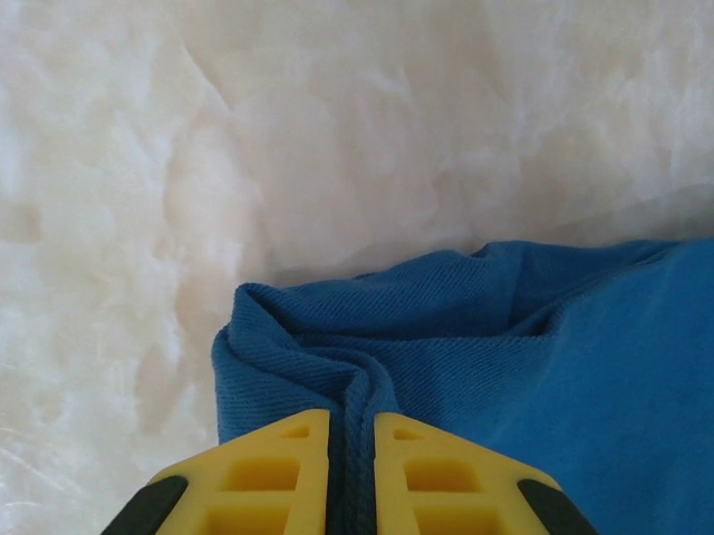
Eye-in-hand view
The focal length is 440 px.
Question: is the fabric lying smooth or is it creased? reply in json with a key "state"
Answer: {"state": "creased"}

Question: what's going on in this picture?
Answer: a yellow gripper is reaching over a piece of blue fabric, with a fold of it between the jaws, on a pale marbled surface.

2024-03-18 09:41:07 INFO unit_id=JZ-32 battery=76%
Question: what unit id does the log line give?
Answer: JZ-32

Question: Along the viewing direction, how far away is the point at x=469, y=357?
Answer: 5.8 inches

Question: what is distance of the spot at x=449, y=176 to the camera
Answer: 6.8 inches

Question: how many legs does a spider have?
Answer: a spider has eight legs.

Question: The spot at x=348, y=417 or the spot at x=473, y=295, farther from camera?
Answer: The spot at x=473, y=295

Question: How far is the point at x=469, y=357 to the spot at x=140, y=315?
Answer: 4.2 inches

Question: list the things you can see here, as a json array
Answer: ["blue fabric", "yellow gripper jaws", "pale marbled surface"]

